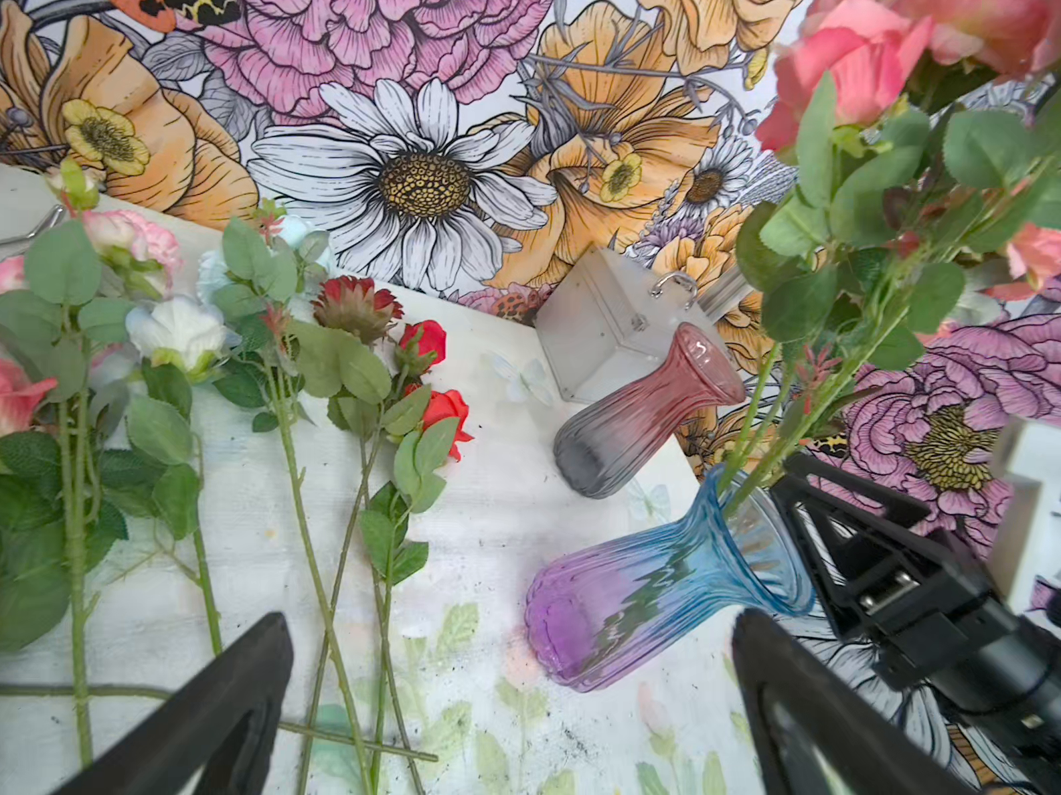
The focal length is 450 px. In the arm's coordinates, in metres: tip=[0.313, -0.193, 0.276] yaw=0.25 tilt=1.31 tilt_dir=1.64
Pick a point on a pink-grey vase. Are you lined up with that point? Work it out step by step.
Pink-grey vase: at (610, 439)
Where the gripper would land if it went straight down: (247, 777)
Offset right in the image: about 0.267 m
Offset up in the image: about 0.299 m
Image right, in the arm's axes = (cos(yaw), sin(yaw)) = (cos(0.25), sin(0.25)) = (0.969, 0.247)
Image up, in the arm's axes = (-sin(yaw), cos(yaw)) = (-0.247, 0.969)
Move = offset right * image right + offset up * image up = 0.267 * (0.969, 0.247) + 0.299 * (-0.247, 0.969) = (0.185, 0.356) m
Goal = tip + move = (0.313, -0.193) + (0.185, 0.356) = (0.498, 0.163) m
Length of the move = sqrt(0.185^2 + 0.356^2) = 0.401 m
Lined up (within 0.02 m)? 0.401 >= 0.02, so no
